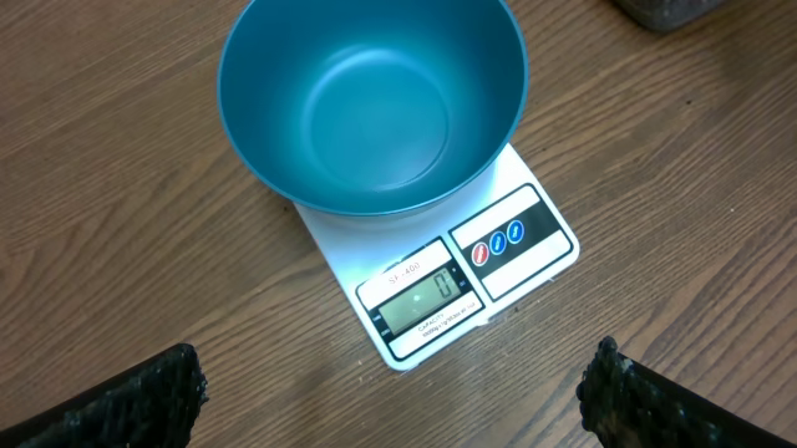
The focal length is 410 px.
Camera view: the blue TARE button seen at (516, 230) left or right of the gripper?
Right, judging by the image.
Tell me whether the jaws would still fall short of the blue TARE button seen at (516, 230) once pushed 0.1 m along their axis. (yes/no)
Yes.
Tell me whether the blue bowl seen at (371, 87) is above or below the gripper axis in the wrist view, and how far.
Jog 0.034 m up.
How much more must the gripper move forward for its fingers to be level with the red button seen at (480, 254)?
Around 0.163 m forward.
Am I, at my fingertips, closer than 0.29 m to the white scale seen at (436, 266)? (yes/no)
Yes.
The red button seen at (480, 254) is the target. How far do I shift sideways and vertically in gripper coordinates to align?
To line the gripper up with the red button seen at (480, 254) in its own frame, it should move 0.053 m right and 0.064 m down.
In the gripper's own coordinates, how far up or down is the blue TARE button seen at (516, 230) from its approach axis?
Move the gripper 0.052 m down.
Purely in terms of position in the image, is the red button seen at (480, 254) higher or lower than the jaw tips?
The red button seen at (480, 254) is higher in the image.
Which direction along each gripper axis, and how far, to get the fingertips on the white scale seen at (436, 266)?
Shift 0.024 m right, 0.071 m down and 0.158 m forward.
